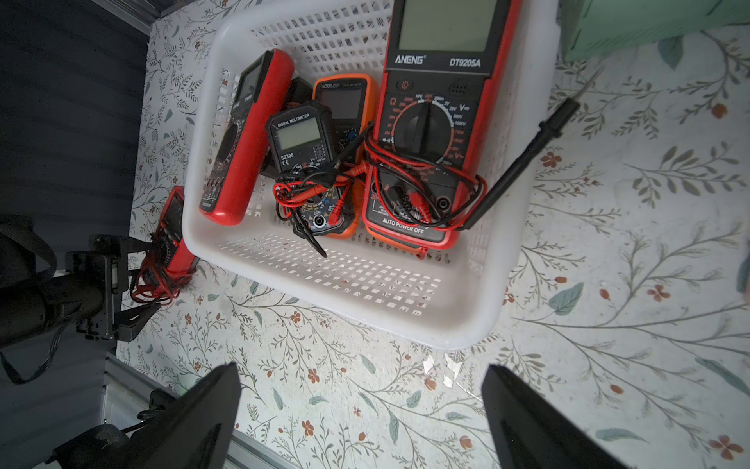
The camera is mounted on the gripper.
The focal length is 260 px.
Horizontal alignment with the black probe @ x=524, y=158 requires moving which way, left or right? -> right
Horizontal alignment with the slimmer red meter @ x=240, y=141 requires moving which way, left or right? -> left
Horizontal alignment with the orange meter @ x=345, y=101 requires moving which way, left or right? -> left
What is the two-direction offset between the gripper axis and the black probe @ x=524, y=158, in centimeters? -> right 9.1 centimeters; up 5.5 centimeters
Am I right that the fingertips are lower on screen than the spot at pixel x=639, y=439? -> no
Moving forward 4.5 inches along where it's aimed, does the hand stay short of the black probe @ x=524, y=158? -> no
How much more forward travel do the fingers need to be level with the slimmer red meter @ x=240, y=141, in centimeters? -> roughly 22.7 centimeters
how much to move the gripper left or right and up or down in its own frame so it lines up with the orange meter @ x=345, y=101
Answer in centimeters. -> left 2.5 centimeters; up 7.6 centimeters
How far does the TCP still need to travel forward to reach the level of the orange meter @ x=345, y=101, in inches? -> roughly 10.7 inches
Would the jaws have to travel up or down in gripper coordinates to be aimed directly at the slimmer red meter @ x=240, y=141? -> up
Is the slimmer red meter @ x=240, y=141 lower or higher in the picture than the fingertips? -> higher
